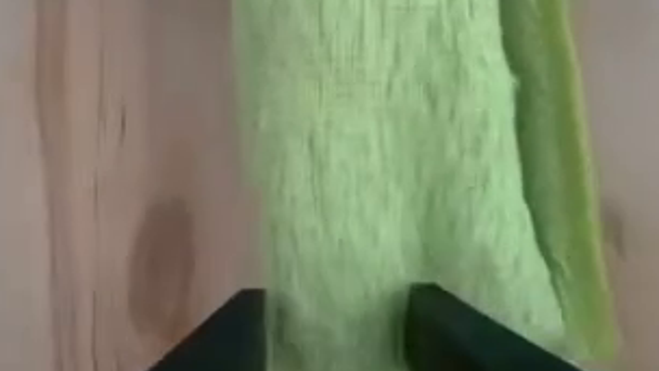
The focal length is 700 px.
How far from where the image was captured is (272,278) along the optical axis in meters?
0.111

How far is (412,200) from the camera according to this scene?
0.109 m

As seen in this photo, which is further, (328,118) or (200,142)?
(200,142)

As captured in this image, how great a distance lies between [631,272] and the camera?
114mm

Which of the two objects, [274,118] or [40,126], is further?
[40,126]

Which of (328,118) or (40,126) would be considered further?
(40,126)

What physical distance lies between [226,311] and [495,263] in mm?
41

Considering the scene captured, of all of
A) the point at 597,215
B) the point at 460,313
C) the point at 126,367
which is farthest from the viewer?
the point at 126,367

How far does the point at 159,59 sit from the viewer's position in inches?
5.97

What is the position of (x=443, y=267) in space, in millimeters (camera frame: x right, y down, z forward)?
(17, 13, 108)

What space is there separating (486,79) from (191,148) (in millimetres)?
64

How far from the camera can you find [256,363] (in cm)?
8.4

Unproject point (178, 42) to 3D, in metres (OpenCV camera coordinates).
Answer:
(-0.033, -0.031, 0.150)

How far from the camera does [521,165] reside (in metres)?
0.112

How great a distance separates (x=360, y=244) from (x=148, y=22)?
0.078m

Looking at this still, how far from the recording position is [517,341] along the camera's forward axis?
8.6 centimetres

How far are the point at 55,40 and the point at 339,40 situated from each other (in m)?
0.086

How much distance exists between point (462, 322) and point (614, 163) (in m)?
0.043

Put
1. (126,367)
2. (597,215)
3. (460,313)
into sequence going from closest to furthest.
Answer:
(460,313) → (597,215) → (126,367)

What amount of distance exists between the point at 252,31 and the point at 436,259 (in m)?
0.048

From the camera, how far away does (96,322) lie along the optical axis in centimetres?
14.9

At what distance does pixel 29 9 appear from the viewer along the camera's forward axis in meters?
0.168

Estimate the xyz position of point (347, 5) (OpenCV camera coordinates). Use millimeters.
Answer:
(3, -28, 111)
